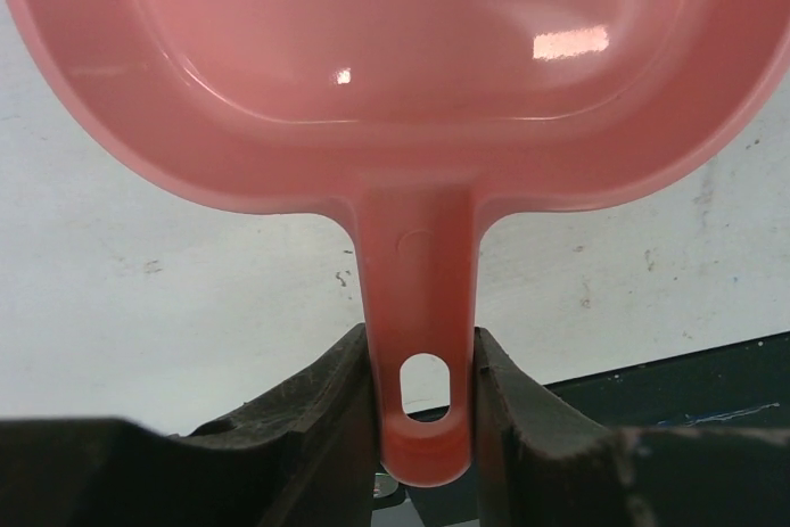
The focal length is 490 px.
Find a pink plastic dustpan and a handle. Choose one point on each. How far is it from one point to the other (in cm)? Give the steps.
Pink plastic dustpan: at (412, 118), depth ≈ 11.6 cm
Handle: at (414, 232), depth ≈ 10.1 cm
Gap in the image plane ≈ 2.8 cm
Depth gap = 11.6 − 10.1 = 1.5 cm
Straight-line distance = √(gap in the image plane² + depth gap²) = √(2.8² + 1.5²) = 3.2 cm
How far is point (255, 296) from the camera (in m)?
0.234
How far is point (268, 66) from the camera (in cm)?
11.3
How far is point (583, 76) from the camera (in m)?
0.113
